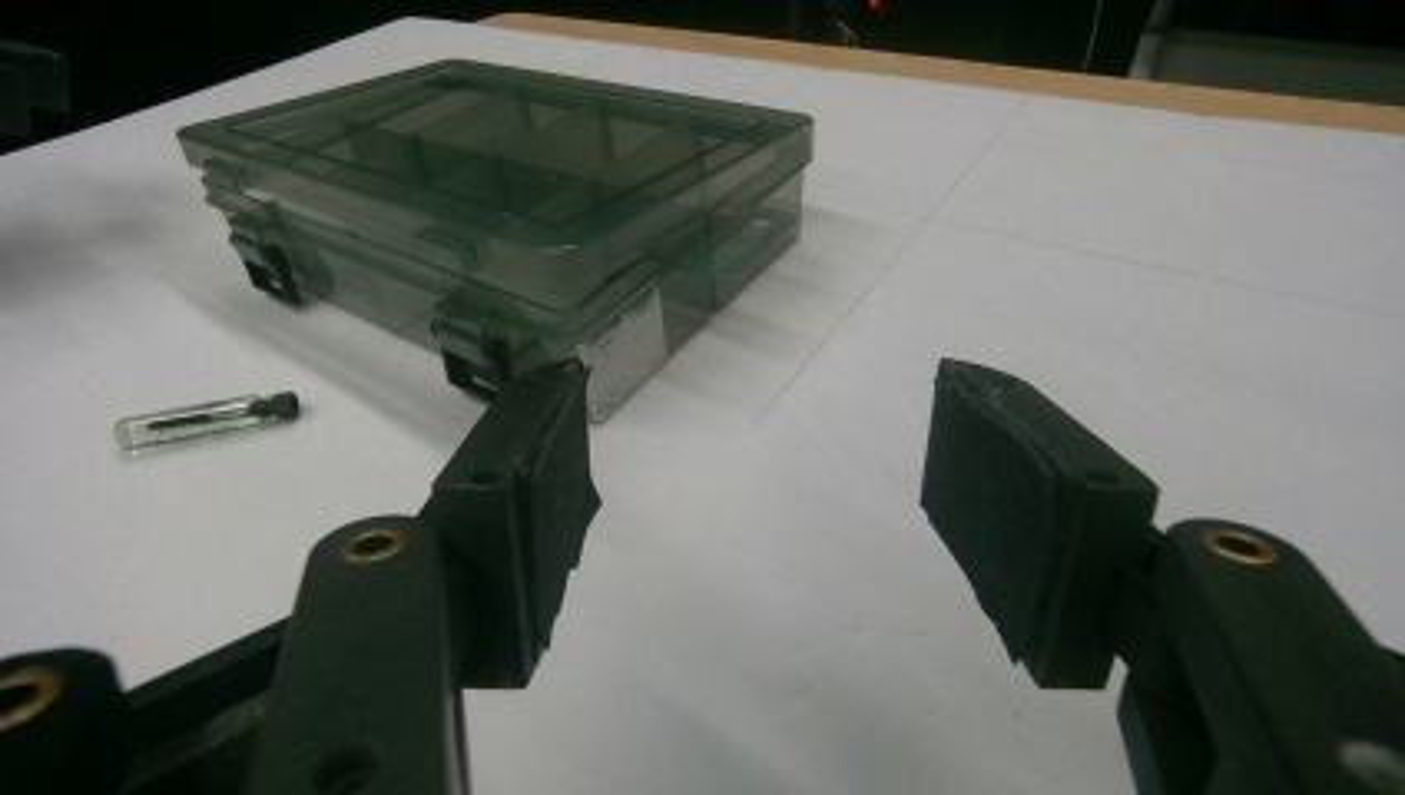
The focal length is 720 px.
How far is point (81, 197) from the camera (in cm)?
36.4
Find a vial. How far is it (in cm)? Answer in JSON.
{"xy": [246, 412], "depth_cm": 22.0}
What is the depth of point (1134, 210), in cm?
28.5
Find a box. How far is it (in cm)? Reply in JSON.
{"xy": [568, 223], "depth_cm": 18.4}
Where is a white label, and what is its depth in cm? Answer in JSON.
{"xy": [621, 349], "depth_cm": 20.6}
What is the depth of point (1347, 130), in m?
0.328
